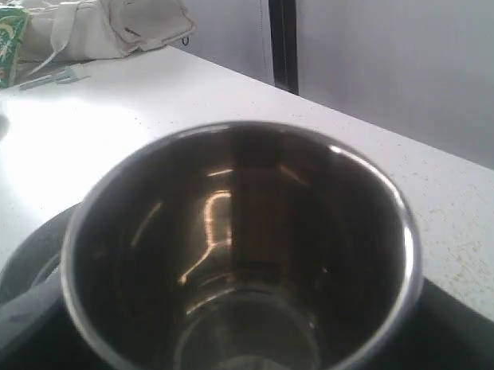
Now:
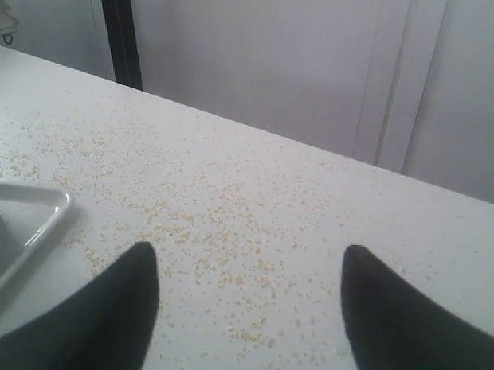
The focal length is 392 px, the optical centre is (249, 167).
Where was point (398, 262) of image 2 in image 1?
out of view
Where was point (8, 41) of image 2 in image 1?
[185, 43]
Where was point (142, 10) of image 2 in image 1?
[310, 9]
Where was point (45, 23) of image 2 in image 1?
[215, 26]
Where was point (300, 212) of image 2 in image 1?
out of view
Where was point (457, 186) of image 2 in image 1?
out of view
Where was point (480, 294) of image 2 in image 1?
out of view
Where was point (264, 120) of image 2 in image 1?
[444, 128]
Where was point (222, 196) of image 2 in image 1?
[459, 258]
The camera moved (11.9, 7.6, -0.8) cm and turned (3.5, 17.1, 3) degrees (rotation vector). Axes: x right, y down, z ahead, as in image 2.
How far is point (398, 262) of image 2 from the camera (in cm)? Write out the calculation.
Match in image 1: out of view, so can't triangulate
Estimated depth ≈ 35.8 cm
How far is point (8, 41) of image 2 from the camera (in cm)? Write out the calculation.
Match in image 1: (185, 43)
Lens distortion: small
With the camera's turn undone = (185, 43) rotated by (-3.5, -17.1, -3) degrees = (50, 65)
Shift in x = 50 - 8 = 42 px
Pixels from centre = 50 - 249 = -199 px
Depth = (focal length · move right - pixels from centre · move ahead) / shift = (392 · 11.9 - (-199) · (-0.8)) / 42 = (4664.8 - 159.2) / 42 = 4505.6 / 42 = 107.3 cm
